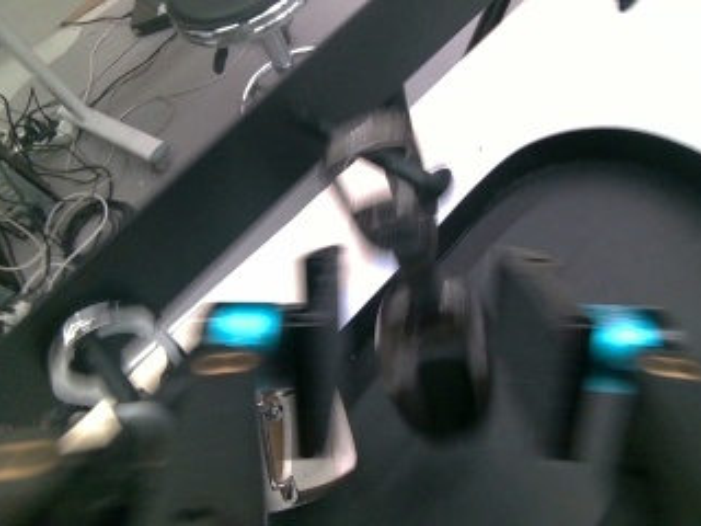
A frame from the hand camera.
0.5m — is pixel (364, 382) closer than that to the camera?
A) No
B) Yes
B
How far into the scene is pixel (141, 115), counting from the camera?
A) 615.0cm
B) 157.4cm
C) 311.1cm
B
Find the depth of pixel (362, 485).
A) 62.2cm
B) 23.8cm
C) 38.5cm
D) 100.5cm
B
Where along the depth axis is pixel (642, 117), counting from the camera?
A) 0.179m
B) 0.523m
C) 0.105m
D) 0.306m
D
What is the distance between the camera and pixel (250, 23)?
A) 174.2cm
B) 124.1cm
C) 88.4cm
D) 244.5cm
C
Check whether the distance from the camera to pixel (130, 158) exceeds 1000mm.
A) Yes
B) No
A
